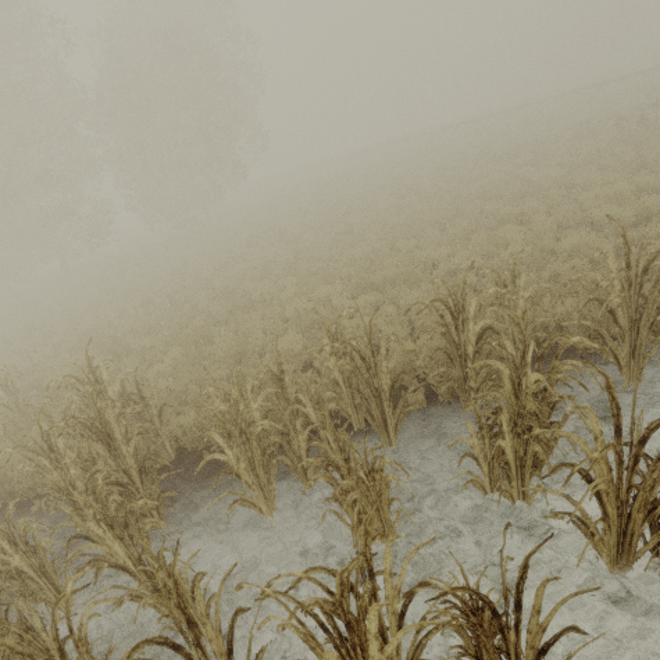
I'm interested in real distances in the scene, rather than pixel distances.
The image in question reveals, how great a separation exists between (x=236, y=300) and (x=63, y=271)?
22487 millimetres

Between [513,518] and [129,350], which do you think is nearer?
[513,518]

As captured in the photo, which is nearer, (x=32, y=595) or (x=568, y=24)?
(x=32, y=595)

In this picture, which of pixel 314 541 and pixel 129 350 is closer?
pixel 314 541

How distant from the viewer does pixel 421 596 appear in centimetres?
403

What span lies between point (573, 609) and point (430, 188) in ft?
54.9

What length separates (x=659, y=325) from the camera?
6252 mm

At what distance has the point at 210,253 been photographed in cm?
1836

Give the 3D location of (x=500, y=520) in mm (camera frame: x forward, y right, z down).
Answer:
(4526, 1645, 1865)

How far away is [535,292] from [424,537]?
452 centimetres

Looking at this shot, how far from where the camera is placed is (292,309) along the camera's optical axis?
9.40m

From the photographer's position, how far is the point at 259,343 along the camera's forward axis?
8.92 meters

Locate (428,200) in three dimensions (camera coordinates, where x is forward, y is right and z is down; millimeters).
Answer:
(16308, 3432, -4621)

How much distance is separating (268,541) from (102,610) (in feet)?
6.25

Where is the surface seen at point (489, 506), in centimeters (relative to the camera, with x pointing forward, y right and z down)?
(468, 159, 179)

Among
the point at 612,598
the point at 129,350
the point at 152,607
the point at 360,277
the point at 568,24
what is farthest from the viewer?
the point at 568,24

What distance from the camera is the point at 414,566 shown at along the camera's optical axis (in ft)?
14.1

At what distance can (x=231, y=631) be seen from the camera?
2996 mm

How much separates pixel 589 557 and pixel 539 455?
933mm

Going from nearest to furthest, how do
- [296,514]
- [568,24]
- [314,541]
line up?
[314,541], [296,514], [568,24]

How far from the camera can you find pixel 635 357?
216 inches

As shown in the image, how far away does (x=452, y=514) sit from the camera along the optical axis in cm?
469

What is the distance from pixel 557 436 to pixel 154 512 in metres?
4.48
